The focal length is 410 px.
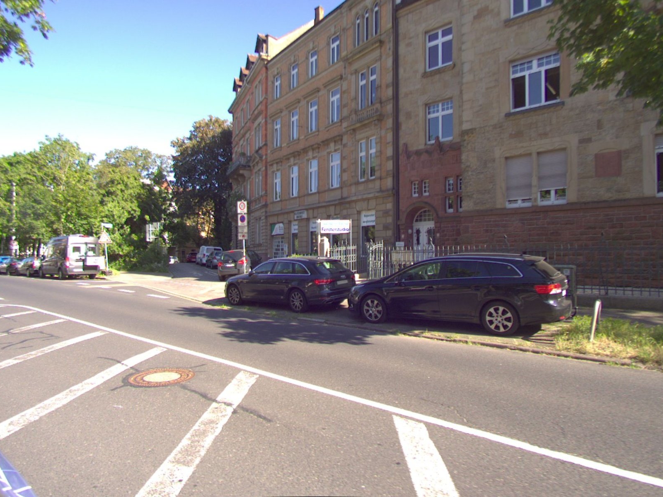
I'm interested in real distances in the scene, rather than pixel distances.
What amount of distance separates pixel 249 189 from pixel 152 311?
28.3 m

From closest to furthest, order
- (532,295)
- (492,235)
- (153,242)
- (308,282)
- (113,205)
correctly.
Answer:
(532,295), (308,282), (492,235), (153,242), (113,205)

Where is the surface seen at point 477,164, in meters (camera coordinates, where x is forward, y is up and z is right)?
(16.62, 3.24, 5.80)

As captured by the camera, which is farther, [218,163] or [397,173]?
[218,163]

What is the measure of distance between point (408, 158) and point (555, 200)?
7351 millimetres

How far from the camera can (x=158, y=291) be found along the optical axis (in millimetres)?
16840

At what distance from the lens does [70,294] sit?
15392 mm

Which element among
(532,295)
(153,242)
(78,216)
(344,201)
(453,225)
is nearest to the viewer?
(532,295)

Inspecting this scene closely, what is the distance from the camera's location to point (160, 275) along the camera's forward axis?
26.1 metres

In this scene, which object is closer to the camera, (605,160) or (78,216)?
(605,160)

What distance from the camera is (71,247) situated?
24545 mm

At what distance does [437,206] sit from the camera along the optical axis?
19535mm

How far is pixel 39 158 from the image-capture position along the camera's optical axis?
44943 millimetres

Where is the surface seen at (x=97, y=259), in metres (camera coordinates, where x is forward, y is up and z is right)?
(25.10, -0.66, -14.52)

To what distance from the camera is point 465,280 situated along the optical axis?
26.8 ft

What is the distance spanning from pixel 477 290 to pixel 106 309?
370 inches

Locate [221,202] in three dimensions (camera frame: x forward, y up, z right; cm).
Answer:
(4964, 538, -1330)

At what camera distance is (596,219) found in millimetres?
14053

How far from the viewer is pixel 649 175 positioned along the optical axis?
13.3m

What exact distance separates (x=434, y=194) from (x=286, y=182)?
1315 cm

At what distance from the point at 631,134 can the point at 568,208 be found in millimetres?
2809

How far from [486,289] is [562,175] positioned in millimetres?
9257

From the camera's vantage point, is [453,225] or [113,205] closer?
[453,225]
